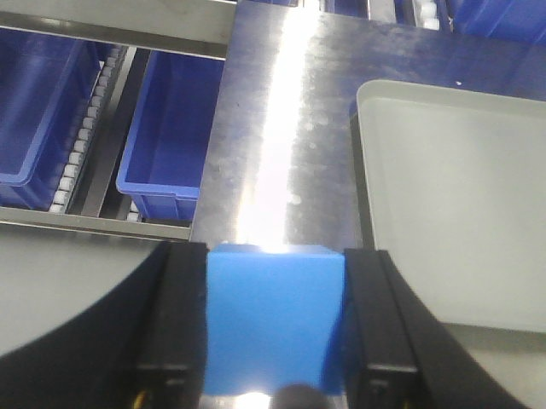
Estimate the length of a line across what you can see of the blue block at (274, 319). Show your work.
Physical size ≈ 3.5 cm
Endpoints: (273, 392), (276, 253)
Apparent size = √((276 - 273)² + (392 - 253)²) = 139 px
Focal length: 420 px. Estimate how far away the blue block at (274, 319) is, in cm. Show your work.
Depth = focal length · physical size / apparent size = 420 · 3.5 / 139 = 10.6 cm
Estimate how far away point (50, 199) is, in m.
0.869
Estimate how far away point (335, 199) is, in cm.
33.2
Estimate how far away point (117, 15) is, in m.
0.524
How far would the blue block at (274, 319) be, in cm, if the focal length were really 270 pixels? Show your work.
Depth = focal length · physical size / apparent size = 270 · 3.5 / 139 = 6.8 cm
